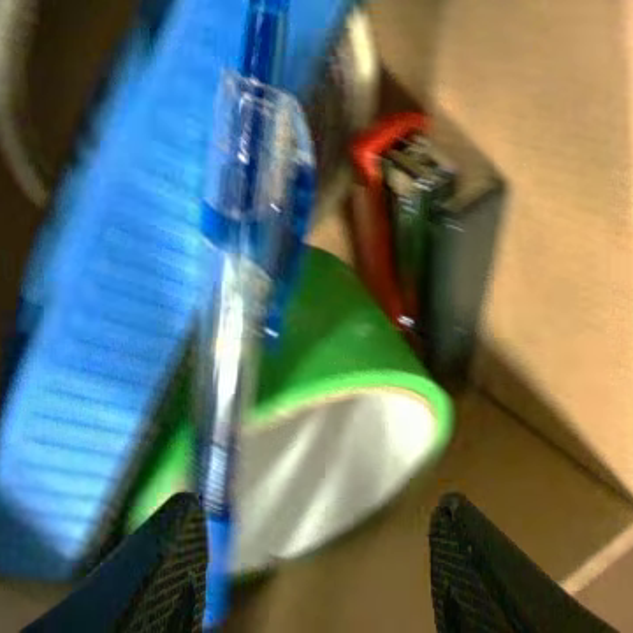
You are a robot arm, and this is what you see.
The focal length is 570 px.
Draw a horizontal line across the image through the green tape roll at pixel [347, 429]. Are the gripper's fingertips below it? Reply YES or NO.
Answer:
YES
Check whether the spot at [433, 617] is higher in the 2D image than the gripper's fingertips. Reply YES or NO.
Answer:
NO
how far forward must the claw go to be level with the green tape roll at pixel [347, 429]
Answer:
55 millimeters
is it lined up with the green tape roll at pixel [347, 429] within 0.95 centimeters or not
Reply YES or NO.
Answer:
NO
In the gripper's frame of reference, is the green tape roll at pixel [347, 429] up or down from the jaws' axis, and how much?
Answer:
down 23 millimeters
